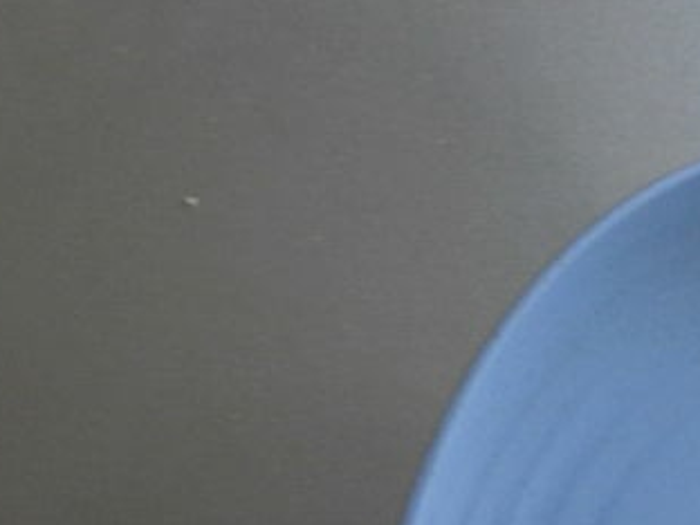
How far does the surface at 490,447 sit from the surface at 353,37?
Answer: Roughly 12.6 centimeters in a straight line.
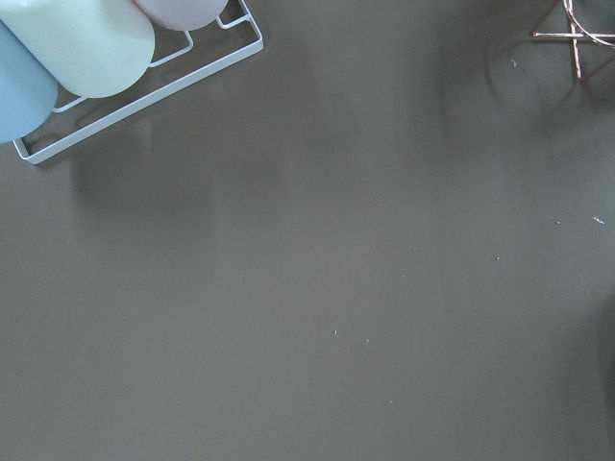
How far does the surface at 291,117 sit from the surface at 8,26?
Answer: Roughly 21.0 centimeters in a straight line.
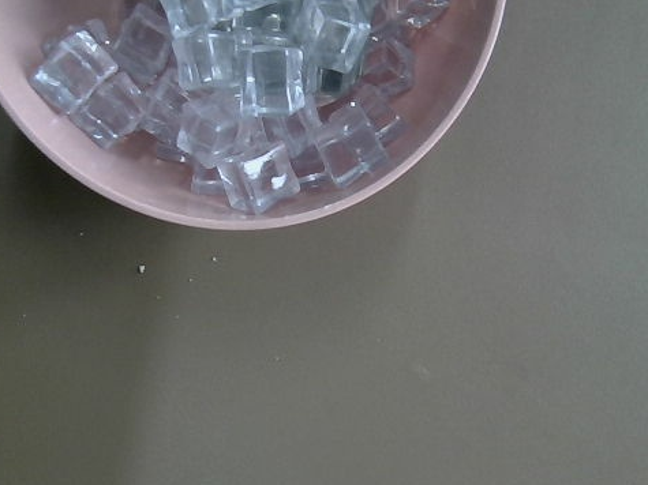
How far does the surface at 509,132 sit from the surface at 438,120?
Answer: Roughly 11.1 centimeters in a straight line.
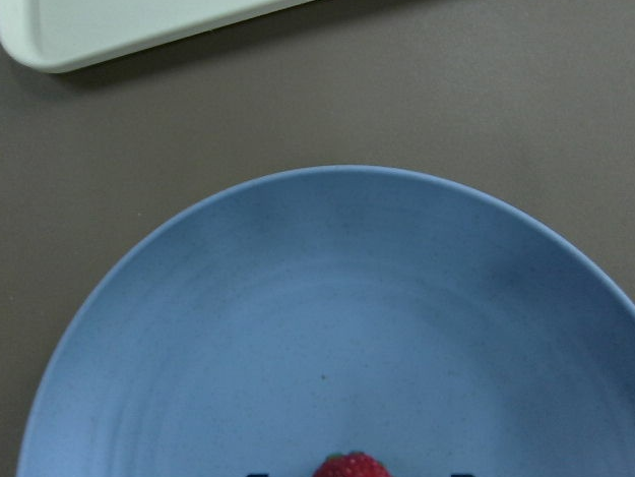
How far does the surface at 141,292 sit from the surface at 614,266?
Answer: Roughly 17.3 centimeters in a straight line.
